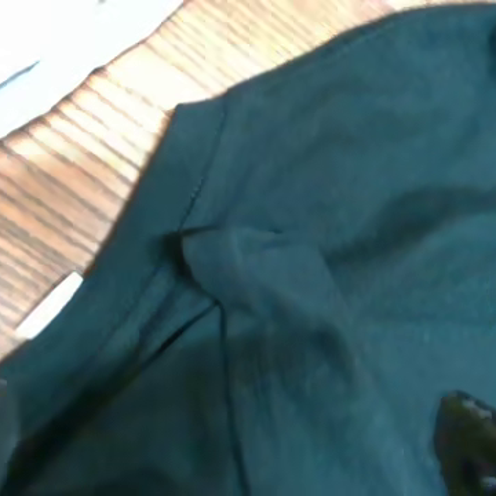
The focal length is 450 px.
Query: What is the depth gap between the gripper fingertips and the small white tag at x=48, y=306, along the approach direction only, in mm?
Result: 58
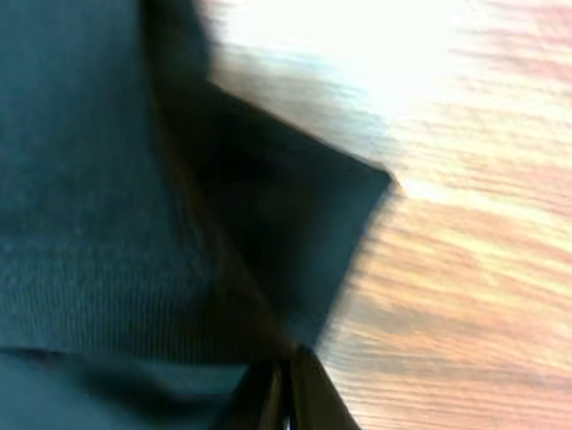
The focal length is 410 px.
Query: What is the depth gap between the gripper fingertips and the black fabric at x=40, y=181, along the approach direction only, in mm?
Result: 67
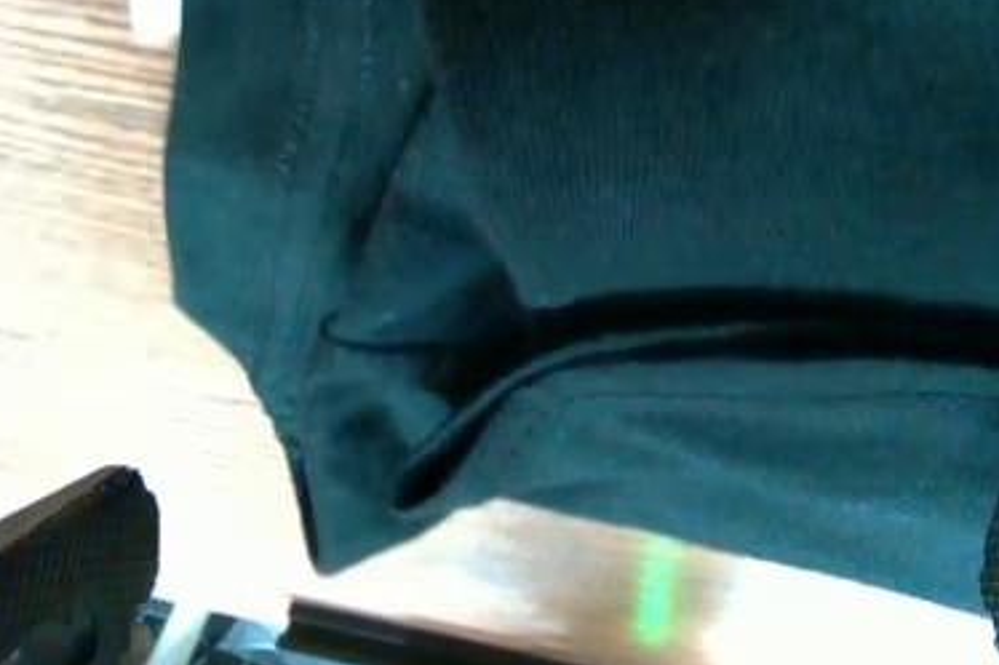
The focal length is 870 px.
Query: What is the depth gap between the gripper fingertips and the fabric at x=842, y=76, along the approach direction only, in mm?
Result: 26
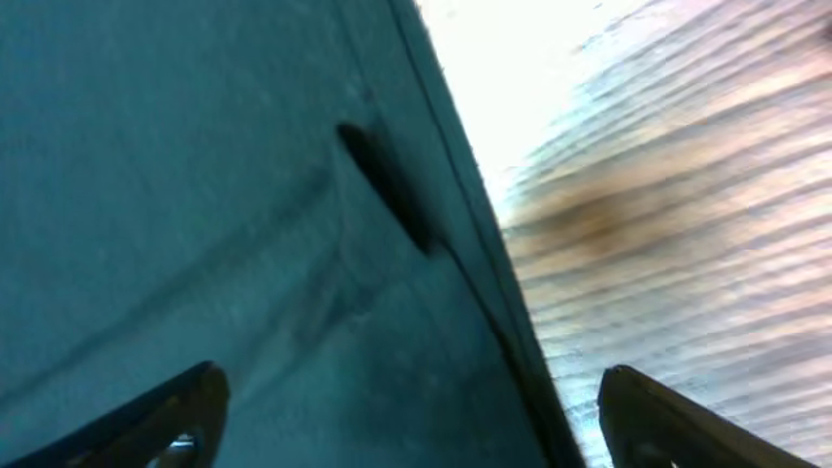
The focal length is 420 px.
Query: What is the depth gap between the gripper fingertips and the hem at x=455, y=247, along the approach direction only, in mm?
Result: 56
